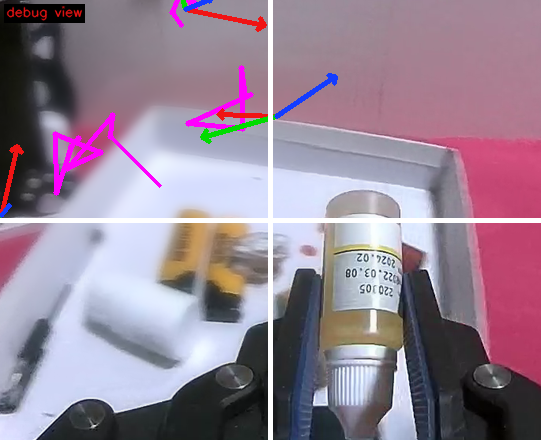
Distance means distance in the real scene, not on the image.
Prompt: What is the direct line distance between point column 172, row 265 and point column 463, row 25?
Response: Approx. 12.1 inches.

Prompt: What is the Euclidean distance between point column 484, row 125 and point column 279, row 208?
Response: Approx. 9.0 inches.

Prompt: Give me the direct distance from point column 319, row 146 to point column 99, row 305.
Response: Approx. 8.3 inches.

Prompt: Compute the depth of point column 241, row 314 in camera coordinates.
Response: Approx. 11.2 inches.

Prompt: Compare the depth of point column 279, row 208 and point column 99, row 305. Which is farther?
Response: Point column 279, row 208.

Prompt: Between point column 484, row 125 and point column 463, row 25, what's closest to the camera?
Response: Point column 463, row 25.

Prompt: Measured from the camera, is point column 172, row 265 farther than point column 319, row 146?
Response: Nope.

